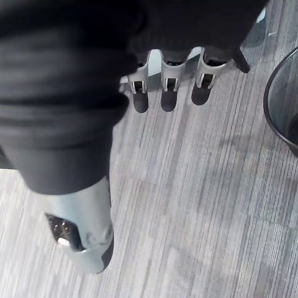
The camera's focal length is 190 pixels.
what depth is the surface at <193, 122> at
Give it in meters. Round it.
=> Around 0.74 meters
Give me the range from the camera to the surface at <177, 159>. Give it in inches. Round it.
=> Around 29 inches
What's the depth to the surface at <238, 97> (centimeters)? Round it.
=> Around 66 centimeters
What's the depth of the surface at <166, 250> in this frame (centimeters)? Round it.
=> Around 67 centimeters
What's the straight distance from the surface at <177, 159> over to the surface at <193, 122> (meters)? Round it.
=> Around 0.16 meters
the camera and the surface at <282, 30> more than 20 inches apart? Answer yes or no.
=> Yes
